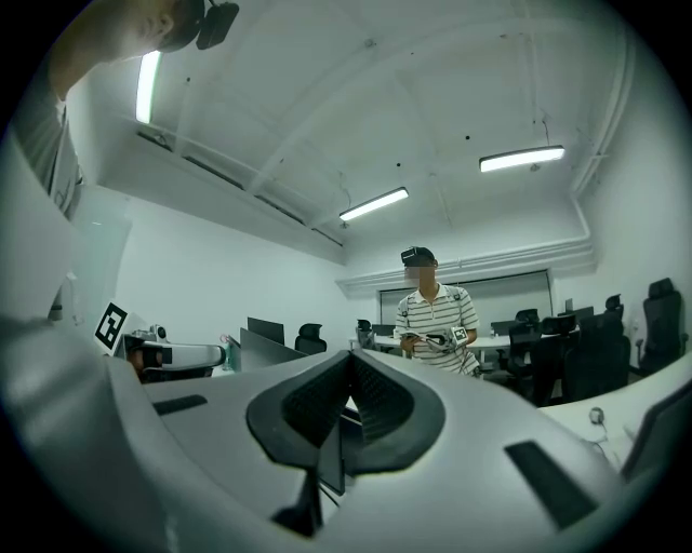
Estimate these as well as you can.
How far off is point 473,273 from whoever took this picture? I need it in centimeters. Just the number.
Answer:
246.6
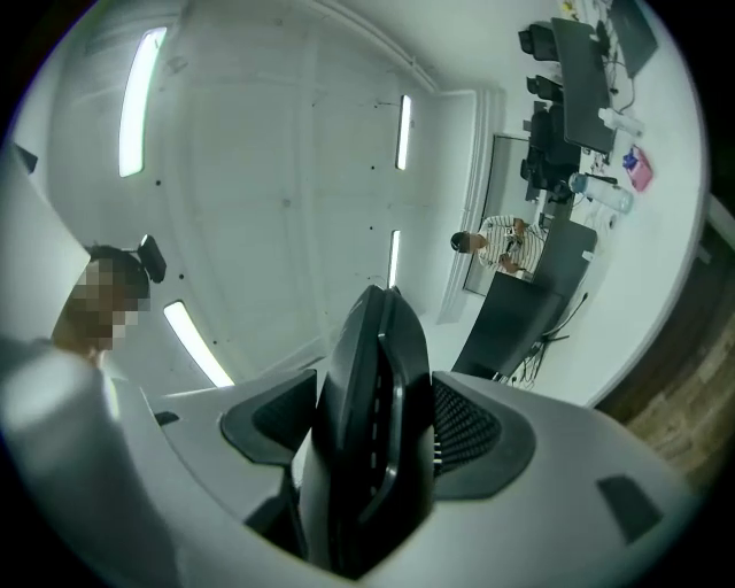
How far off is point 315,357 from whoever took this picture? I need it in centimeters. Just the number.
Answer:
343.0
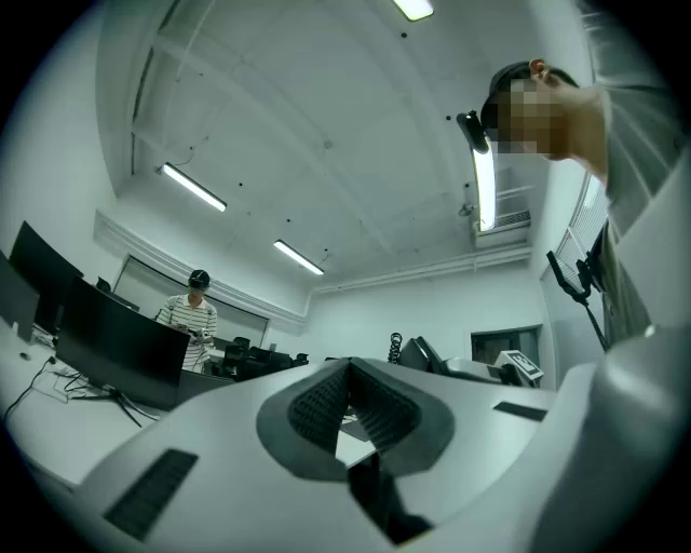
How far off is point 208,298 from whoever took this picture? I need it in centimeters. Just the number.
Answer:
297.9
